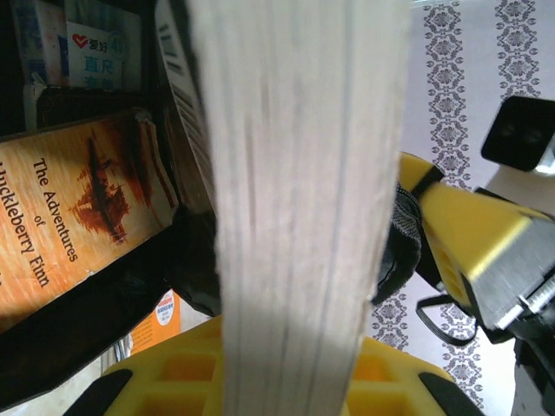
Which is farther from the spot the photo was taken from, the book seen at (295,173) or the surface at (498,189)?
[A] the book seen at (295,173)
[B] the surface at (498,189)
B
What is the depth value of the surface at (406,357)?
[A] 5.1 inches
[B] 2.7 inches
B
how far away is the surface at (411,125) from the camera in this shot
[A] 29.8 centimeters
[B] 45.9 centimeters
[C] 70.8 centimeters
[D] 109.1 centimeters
C
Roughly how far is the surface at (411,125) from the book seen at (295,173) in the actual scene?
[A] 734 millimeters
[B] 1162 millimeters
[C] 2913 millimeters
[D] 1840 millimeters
A
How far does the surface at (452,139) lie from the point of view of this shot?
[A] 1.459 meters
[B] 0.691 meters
B
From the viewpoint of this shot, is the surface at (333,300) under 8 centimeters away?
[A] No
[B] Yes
B
